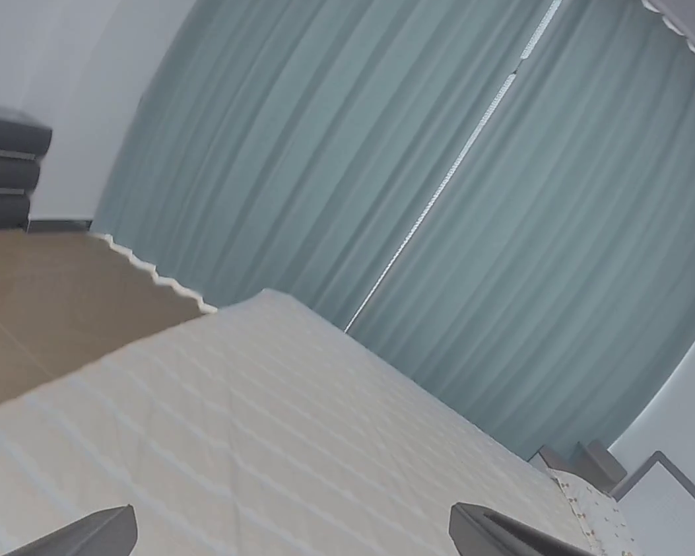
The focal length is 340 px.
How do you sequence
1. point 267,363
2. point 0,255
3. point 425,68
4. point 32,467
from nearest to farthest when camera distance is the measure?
point 32,467 < point 267,363 < point 0,255 < point 425,68

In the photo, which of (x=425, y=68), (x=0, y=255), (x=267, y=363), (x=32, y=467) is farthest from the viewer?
(x=425, y=68)

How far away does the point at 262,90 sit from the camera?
1.63 metres

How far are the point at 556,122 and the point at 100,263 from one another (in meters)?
2.37

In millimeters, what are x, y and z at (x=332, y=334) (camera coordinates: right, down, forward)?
(-54, 214, 1306)

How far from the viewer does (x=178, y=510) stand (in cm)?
31.0

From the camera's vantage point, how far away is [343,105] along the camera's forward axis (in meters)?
1.60

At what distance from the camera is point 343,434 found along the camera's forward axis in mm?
697

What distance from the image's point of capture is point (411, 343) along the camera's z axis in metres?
1.69

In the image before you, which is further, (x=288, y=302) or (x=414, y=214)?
(x=414, y=214)

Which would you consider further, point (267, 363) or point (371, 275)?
point (371, 275)

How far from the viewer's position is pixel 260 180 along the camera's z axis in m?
1.68

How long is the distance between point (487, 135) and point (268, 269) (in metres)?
1.23

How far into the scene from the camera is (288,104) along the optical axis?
162.4cm

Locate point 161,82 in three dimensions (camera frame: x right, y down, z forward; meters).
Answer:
(-0.983, -1.146, 1.666)

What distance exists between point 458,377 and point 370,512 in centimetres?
128.8

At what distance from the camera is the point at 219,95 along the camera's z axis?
5.404 feet

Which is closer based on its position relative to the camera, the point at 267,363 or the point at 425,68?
the point at 267,363

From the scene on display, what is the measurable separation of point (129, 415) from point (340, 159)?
147.5cm

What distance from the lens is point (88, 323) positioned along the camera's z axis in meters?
1.07

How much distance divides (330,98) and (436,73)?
50.8 cm

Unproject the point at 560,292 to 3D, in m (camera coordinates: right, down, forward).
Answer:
(1.052, 0.038, 1.597)

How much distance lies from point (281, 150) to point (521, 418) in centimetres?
185.2
